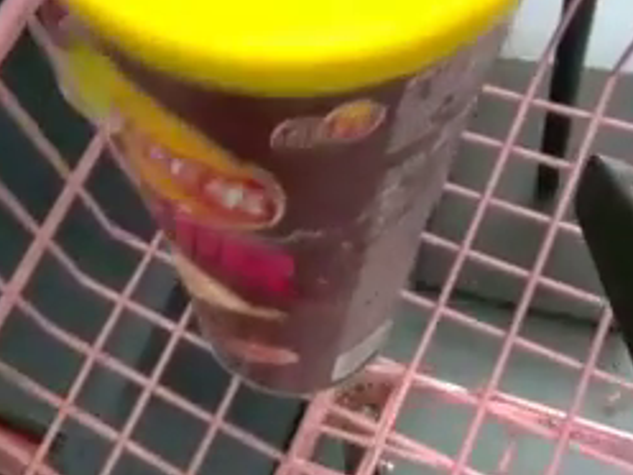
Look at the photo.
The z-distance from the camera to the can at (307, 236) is 0.14 m.
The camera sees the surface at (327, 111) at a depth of 0.10 m.
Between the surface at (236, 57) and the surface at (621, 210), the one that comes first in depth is the surface at (236, 57).
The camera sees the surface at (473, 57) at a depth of 0.10 m.
